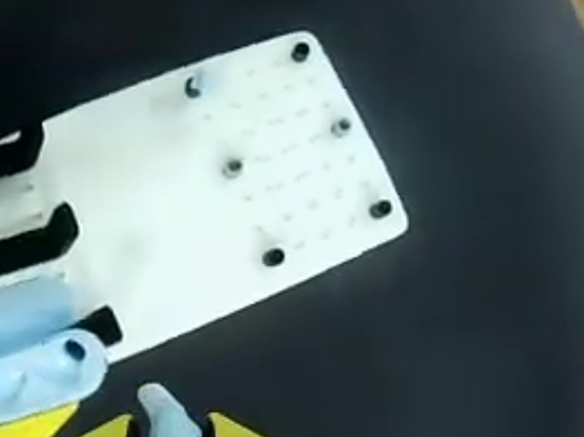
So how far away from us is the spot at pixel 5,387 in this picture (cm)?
Close to 12.3 cm.
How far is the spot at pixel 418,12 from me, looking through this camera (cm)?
Looks like 36.6 cm.
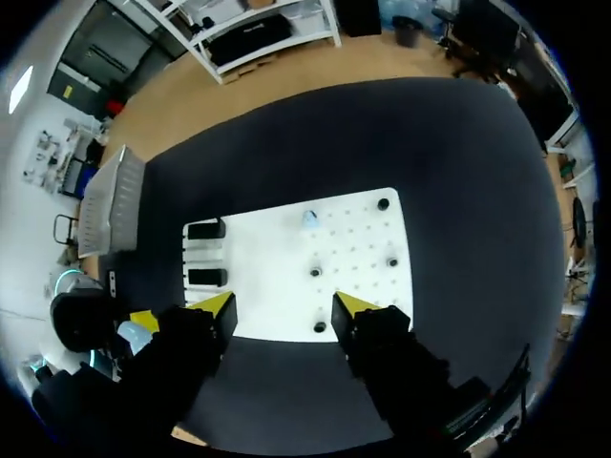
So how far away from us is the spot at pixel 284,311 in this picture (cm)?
Close to 21.0 cm.
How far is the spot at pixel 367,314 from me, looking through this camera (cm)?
Looks like 8.8 cm.
